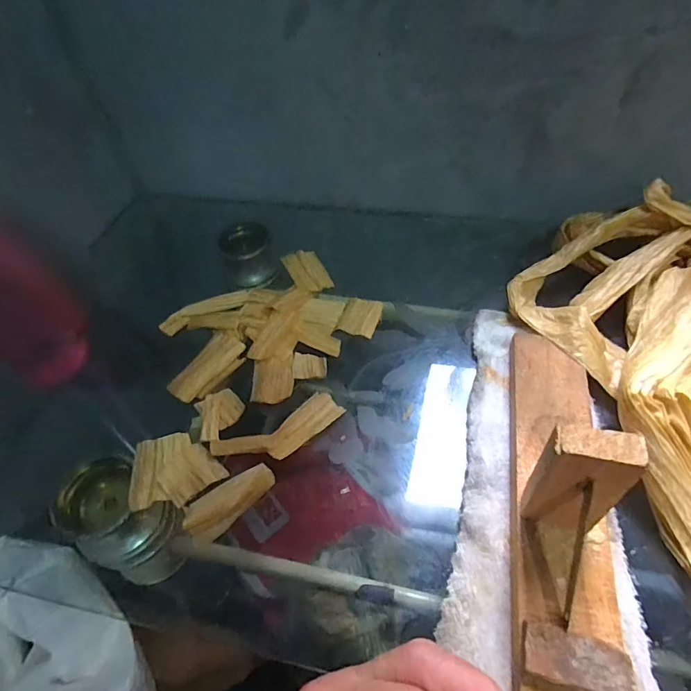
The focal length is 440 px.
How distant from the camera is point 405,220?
0.590 metres

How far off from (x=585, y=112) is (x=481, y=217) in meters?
0.149

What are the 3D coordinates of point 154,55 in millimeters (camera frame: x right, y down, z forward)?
(-218, -330, 502)

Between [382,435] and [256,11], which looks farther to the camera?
[256,11]

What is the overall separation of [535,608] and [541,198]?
43.0cm

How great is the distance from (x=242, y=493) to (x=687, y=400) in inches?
12.99

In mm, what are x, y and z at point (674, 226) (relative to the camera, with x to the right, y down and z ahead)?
(322, -117, 432)

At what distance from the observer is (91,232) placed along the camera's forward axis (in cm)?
55.7

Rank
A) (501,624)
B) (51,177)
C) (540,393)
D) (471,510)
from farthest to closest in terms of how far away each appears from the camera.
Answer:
(51,177)
(540,393)
(471,510)
(501,624)

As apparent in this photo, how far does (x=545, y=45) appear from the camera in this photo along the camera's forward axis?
420 millimetres

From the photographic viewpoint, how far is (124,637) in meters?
0.391

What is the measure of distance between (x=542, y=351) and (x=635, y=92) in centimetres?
27.7

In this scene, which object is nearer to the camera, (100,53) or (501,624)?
(501,624)

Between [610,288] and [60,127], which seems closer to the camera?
[610,288]

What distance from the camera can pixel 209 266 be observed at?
66.7 cm

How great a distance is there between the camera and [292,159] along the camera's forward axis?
1.828 feet

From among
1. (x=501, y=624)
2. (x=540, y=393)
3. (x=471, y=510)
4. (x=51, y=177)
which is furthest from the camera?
(x=51, y=177)

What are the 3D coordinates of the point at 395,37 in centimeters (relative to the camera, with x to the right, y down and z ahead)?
(4.9, -30.7, 44.0)

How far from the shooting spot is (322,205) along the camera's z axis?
589 mm

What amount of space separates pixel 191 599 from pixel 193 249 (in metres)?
0.477

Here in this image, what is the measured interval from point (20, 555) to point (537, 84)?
68.4cm

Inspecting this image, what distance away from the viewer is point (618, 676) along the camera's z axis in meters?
0.240

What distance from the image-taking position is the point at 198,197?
60.9cm
